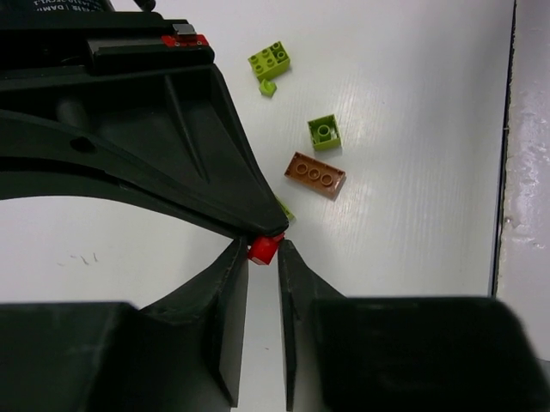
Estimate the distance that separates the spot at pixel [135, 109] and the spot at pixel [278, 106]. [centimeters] Straight line: 30 centimeters.
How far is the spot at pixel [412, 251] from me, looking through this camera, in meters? About 0.35 meters.
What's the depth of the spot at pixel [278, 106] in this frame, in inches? It's 17 inches away.
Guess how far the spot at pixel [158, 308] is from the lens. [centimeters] It's about 8 centimeters away.
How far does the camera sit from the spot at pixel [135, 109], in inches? That's 6 inches.
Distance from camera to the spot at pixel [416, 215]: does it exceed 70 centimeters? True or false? false
